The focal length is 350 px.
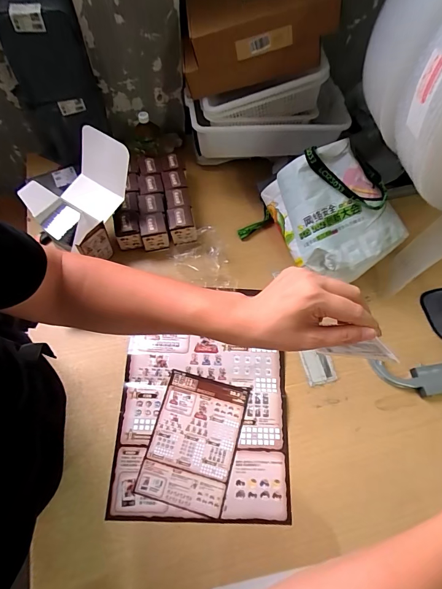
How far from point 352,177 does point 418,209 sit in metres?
0.474

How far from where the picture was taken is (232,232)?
3.771 ft

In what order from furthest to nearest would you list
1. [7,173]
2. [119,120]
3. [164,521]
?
[7,173]
[119,120]
[164,521]

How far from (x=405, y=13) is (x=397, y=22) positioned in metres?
0.023

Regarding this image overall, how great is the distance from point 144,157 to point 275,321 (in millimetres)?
990

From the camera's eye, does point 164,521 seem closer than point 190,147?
Yes

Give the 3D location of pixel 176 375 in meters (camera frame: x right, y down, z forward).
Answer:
(-0.119, 0.216, 0.928)

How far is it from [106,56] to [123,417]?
1.069 m

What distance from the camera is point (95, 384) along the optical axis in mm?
918

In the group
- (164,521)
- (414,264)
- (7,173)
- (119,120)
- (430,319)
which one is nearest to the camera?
(164,521)

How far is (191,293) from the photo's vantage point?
420 mm

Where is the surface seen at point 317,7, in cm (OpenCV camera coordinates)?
(24.3, -72.2, 87.4)

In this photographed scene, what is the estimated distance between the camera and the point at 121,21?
1.000 m

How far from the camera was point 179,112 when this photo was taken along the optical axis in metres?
1.267

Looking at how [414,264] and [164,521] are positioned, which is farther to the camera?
[414,264]

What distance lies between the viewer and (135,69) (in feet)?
3.657

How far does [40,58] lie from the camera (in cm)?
95.7

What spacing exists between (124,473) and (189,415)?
0.201 meters

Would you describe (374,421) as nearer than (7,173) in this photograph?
Yes

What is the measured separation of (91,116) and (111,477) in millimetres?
1078

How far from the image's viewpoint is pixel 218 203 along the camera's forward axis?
117.9 cm

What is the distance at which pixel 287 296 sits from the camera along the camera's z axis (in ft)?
1.176

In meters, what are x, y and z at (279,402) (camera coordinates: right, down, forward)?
(0.152, 0.282, 0.910)
